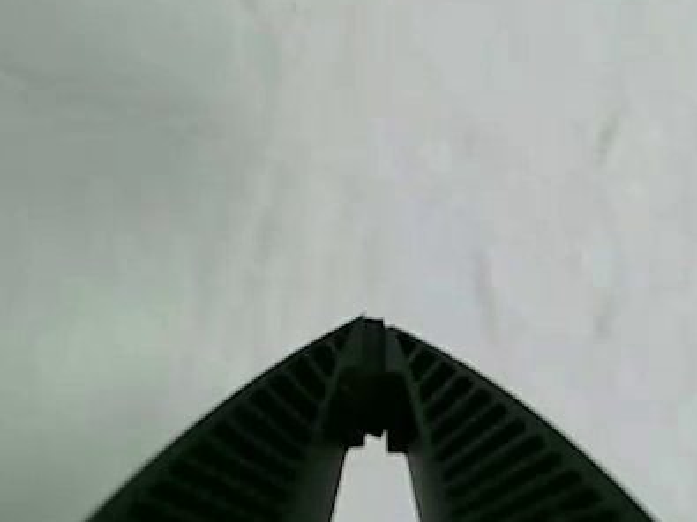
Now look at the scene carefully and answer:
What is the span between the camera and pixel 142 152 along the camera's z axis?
0.663ft

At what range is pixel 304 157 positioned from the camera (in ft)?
0.645

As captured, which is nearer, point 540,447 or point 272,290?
point 540,447

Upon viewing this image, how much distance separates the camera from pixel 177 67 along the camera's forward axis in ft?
0.654

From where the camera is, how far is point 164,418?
205 mm

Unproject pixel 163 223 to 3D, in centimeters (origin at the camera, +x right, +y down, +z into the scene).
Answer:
(-4.6, -1.0, 20.2)

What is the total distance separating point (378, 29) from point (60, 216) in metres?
0.091

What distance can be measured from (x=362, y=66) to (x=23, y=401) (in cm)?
11.9

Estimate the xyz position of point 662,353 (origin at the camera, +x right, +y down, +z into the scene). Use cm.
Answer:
(7.6, 2.2, 18.8)

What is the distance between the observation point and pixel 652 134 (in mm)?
184

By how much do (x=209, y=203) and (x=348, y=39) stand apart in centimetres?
5.3

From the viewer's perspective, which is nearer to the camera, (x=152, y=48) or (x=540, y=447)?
(x=540, y=447)

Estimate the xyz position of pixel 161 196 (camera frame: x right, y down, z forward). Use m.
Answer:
(-0.046, -0.016, 0.202)

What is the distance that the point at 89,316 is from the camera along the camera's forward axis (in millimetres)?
206

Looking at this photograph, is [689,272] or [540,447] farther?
[689,272]

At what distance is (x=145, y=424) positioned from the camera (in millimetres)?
206

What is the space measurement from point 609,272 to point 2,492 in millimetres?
161

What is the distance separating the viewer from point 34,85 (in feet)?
0.671

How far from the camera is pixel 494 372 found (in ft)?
0.635
